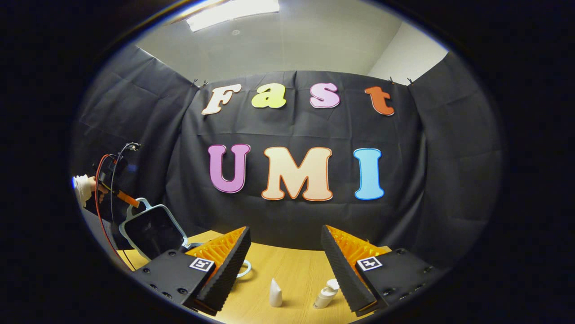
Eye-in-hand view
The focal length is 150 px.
Which is closer: the surface at (317, 84), the surface at (296, 67)? Answer in a sentence. Checking the surface at (317, 84) against the surface at (296, 67), the one with less depth is the surface at (317, 84).
How far apart are the surface at (296, 67) and the surface at (358, 209) in real space, point to point? Round it. Answer in a sentence. distance from the surface at (296, 67) to the surface at (358, 209) is roughly 339 cm
distance from camera to the surface at (336, 130)? Round it. Answer in a sentence. Along the camera's viewing axis, the surface at (336, 130) is 81 cm out.
Depth reading at the surface at (369, 228)? Round it. Answer in a sentence. By my estimate, the surface at (369, 228) is 64 cm from the camera.
Can you tell me which is farther away, the surface at (285, 103) or the surface at (358, 209)? Answer in a sentence. Given the surface at (285, 103) and the surface at (358, 209), the farther one from the lens is the surface at (285, 103).
Give me the depth of the surface at (214, 259). Round it. Answer in a sentence. The depth of the surface at (214, 259) is 8 cm.
how far apart the surface at (214, 259) and the surface at (336, 130)
Round it. Answer in a sentence. The surface at (214, 259) and the surface at (336, 130) are 88 cm apart.
